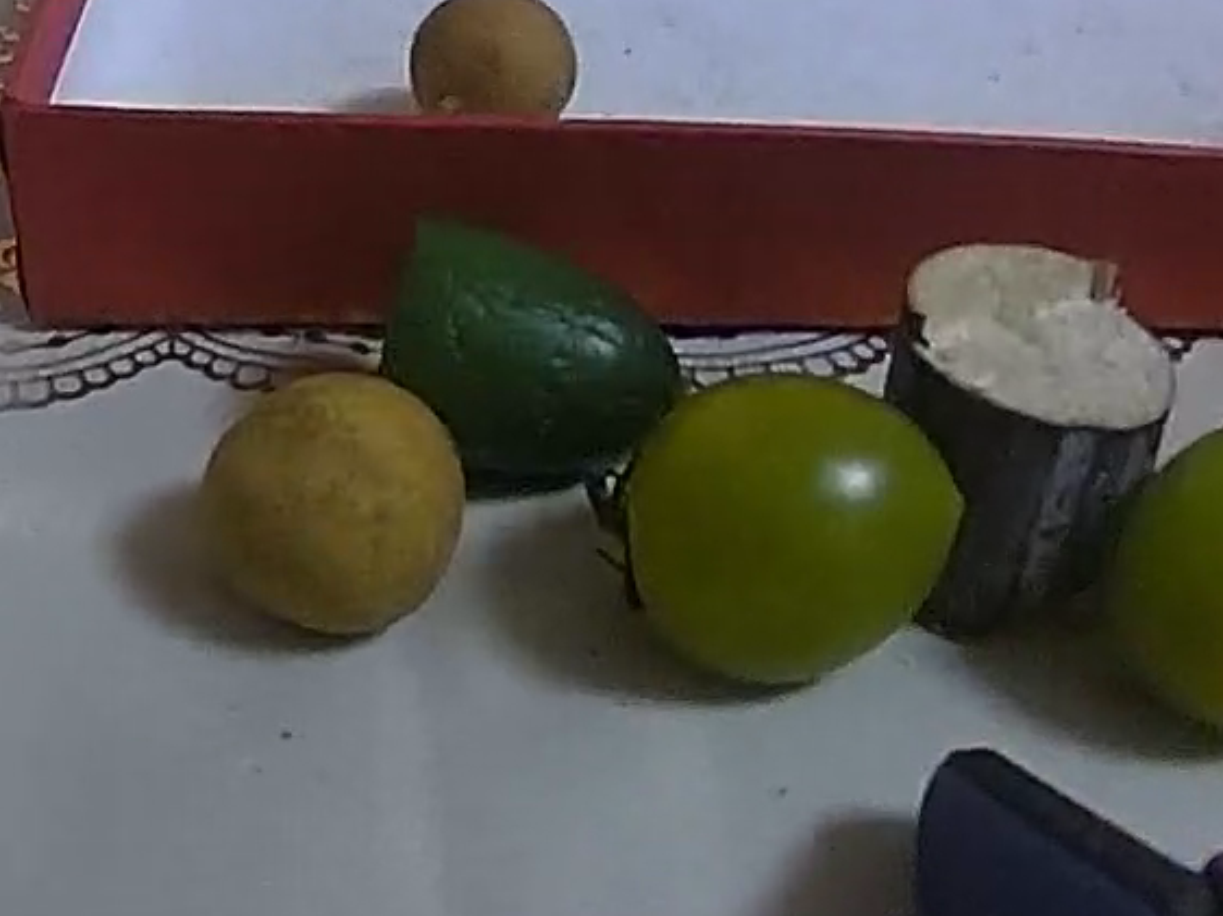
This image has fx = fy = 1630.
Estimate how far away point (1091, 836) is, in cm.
10.6
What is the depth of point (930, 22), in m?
0.31
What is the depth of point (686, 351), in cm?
22.1
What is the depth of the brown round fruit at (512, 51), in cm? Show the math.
True size: about 2.6 cm
Edge pixels: (410, 51), (575, 51)
Size in pixels = 575 - 410 = 165 px
Distance from the camera = focal length * true size / size in pixels = 1630 * 2.6 / 165 = 25.7 cm
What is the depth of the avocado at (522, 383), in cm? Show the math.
True size: about 2.8 cm
Edge pixels: (487, 484), (567, 261)
Size in pixels = sqrt((567 - 487)^2 + (484 - 261)^2) = 237 px
Distance from the camera = focal length * true size / size in pixels = 1630 * 2.8 / 237 = 19.3 cm
